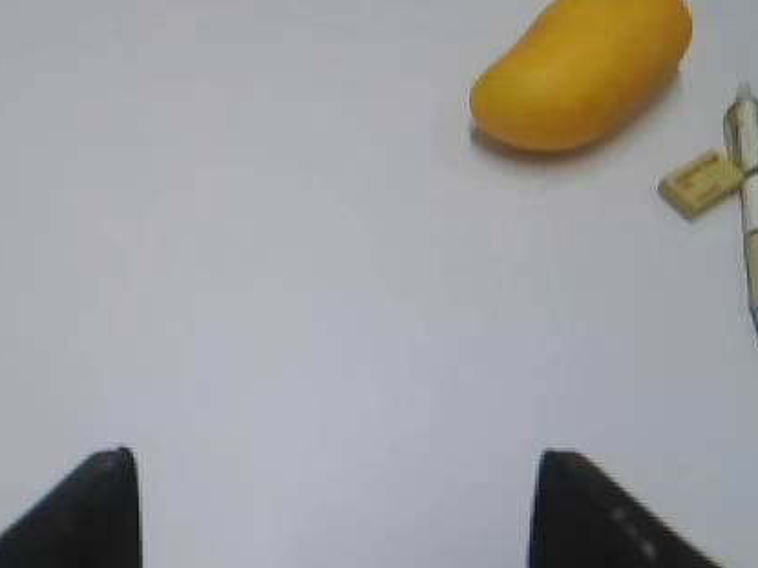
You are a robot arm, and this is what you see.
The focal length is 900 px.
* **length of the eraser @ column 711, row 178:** 3 cm
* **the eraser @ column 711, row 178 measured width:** 2 cm
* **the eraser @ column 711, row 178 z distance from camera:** 41 cm
